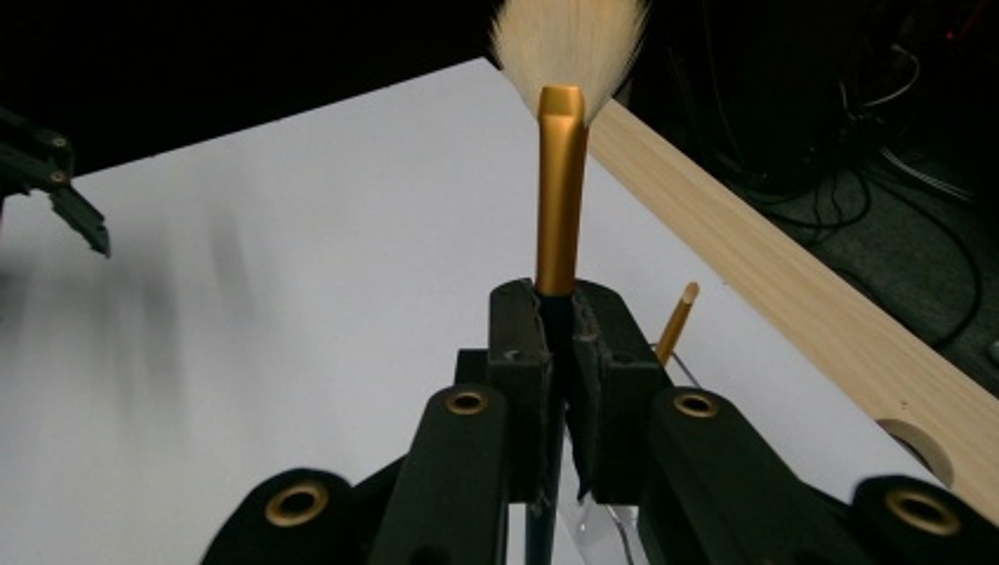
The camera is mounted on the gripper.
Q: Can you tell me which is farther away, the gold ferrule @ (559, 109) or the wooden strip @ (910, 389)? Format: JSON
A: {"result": "wooden strip"}
